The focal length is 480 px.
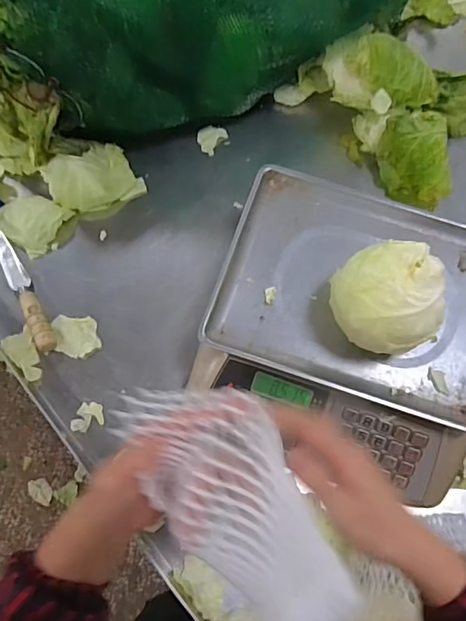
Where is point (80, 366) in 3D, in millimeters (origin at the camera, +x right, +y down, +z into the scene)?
(-195, 76, 624)

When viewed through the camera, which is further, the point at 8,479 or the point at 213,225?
the point at 8,479

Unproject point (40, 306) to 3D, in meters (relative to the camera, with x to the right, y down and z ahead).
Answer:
(-0.248, -0.001, 0.638)

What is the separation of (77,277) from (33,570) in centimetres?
40.8

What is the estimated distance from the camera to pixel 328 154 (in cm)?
74.2

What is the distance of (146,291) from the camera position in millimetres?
669

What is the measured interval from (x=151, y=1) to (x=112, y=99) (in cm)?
12.1

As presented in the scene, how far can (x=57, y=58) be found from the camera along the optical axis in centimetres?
60.3

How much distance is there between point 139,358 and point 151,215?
0.709ft

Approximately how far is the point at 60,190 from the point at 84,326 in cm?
19.0

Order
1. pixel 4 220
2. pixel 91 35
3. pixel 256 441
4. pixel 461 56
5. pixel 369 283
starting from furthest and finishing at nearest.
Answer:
pixel 461 56, pixel 4 220, pixel 91 35, pixel 369 283, pixel 256 441

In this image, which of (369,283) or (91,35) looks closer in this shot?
(369,283)

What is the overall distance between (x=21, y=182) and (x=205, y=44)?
32.1 cm

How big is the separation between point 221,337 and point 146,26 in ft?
1.225

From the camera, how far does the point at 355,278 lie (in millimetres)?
476

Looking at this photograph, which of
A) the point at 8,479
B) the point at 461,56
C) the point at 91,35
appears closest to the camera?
the point at 91,35

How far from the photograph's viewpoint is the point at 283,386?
0.567 metres

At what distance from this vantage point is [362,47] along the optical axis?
71.9 cm

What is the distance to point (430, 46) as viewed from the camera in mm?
805

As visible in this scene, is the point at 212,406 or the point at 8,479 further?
the point at 8,479

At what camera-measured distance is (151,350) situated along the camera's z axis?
2.093ft

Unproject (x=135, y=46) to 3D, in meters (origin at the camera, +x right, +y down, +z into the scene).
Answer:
(-0.115, -0.312, 0.619)

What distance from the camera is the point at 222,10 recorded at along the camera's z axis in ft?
1.997
